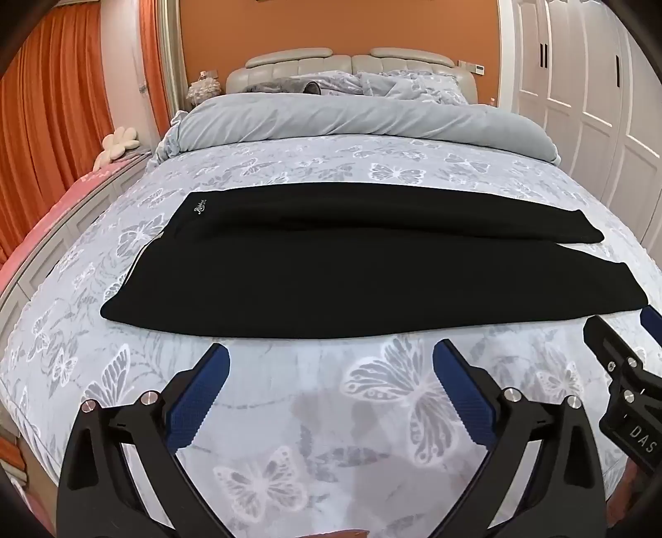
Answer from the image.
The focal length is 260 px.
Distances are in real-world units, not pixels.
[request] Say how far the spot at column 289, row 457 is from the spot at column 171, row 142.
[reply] 1179 millimetres
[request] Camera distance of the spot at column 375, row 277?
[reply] 281 millimetres
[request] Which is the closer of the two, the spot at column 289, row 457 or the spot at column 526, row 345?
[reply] the spot at column 289, row 457
